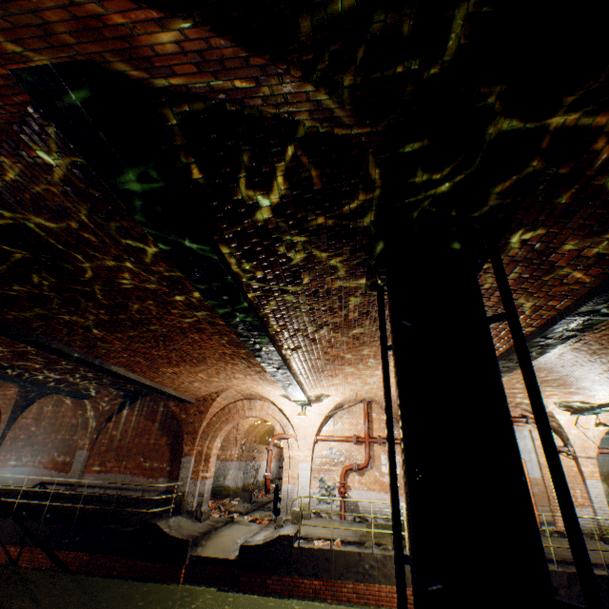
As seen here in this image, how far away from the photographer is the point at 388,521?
36.6 ft

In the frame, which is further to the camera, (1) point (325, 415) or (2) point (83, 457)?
(2) point (83, 457)

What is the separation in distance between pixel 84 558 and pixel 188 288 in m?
11.5

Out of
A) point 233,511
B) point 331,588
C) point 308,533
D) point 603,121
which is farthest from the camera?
point 233,511

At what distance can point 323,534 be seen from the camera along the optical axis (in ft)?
34.2

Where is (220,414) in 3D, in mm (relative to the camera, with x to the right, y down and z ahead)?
(-3770, 4921, 13633)

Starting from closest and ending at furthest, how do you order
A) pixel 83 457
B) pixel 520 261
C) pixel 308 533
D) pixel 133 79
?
1. pixel 133 79
2. pixel 520 261
3. pixel 308 533
4. pixel 83 457

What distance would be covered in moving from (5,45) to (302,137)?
5.81 feet

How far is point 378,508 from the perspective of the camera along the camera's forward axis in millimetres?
11438

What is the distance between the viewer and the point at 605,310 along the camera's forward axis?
4.00 metres

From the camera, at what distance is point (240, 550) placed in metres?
9.46

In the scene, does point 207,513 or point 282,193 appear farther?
point 207,513

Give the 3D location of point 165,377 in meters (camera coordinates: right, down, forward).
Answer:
(-4.60, 2.40, 10.04)

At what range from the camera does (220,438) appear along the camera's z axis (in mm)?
13664

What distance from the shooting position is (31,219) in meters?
3.68

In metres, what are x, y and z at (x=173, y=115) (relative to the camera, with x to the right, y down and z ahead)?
(-0.94, -1.35, 2.18)

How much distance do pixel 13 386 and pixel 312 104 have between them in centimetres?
1830

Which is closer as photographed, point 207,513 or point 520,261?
point 520,261

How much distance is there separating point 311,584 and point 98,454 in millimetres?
10626

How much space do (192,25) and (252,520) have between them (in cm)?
1646

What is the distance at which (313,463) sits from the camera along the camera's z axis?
1239 centimetres

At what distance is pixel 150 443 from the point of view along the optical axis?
44.4 ft

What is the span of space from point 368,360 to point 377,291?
4018 mm
